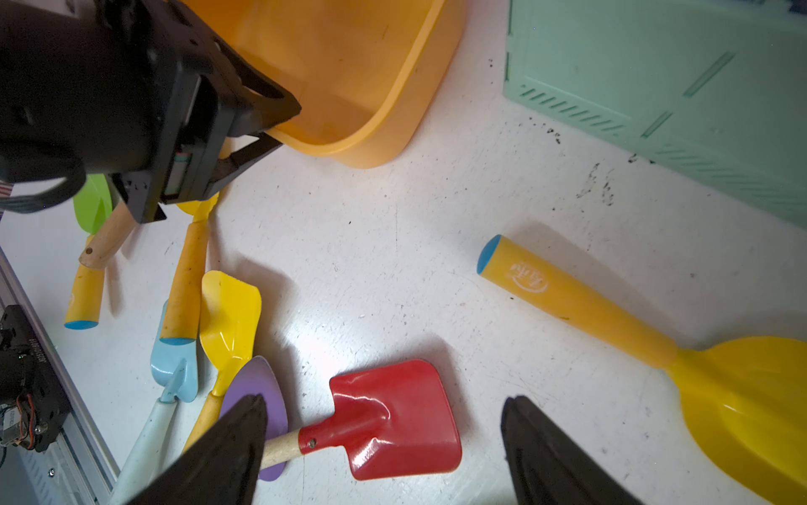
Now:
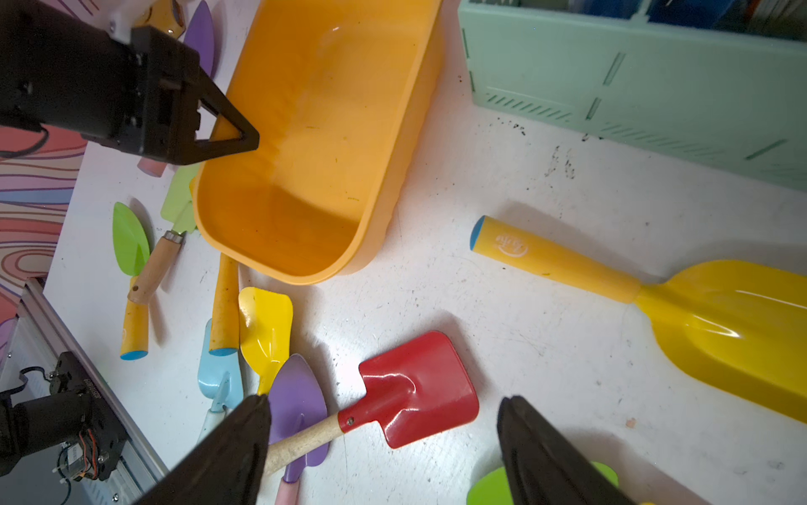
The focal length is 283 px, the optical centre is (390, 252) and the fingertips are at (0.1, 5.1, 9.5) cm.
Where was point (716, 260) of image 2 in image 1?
[773, 336]
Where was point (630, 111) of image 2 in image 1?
[705, 135]
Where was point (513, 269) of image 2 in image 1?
[522, 302]
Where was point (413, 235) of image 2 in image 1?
[411, 241]
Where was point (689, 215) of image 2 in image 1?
[747, 274]
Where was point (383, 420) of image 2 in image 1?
[350, 446]
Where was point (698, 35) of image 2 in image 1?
out of view
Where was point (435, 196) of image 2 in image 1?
[442, 200]
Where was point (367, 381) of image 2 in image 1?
[338, 399]
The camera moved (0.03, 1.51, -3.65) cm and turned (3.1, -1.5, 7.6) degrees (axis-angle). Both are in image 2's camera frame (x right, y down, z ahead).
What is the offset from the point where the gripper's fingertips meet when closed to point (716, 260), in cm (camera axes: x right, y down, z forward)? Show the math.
Match in image 1: (773, 336)
Lens distortion: small
Without the rotation = (773, 336) rotated by (-3.1, 1.5, -7.6) degrees = (809, 301)
Parallax in x = 809 - 716 = 93 px
Pixels from centre = 809 - 390 = 419 px
Depth = (focal length × move right - pixels from centre × move ahead) / parallax = (283 × 0.03 - 419 × (-3.65)) / 93 = (8.49 - (-1529.35)) / 93 = 1537.84 / 93 = 16.5 cm
Right of the camera = (x - centre x) × depth / focal length = (716 - 390) × 16.5 / 283 = 19.0 cm
Down from the camera = (y - centre y) × depth / focal length = (260 - 252) × 16.5 / 283 = 0.5 cm
From the fingertips = (right, down, depth) - fingertips = (19.0, 0.5, 16.5) - (0.1, 5.1, 9.5) = (18.9, -4.6, 7.0) cm
Is that point where the fingertips would close? no
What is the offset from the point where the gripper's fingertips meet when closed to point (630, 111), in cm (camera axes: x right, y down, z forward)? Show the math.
Match in image 1: (705, 135)
Lens distortion: small
Without the rotation = (705, 135) rotated by (-3.1, 1.5, -7.6) degrees = (696, 109)
Parallax in x = 696 - 630 = 66 px
Pixels from centre = 696 - 390 = 306 px
Depth = (focal length × move right - pixels from centre × move ahead) / parallax = (283 × 0.03 - 306 × (-3.65)) / 66 = (8.49 - (-1116.9)) / 66 = 1125.39 / 66 = 17.1 cm
Right of the camera ≈ 14.5 cm
Down from the camera ≈ -7.9 cm
From the fingertips = (right, down, depth) - fingertips = (14.5, -7.9, 17.1) - (0.1, 5.1, 9.5) = (14.4, -13.0, 7.6) cm
Is that point where the fingertips would close? no
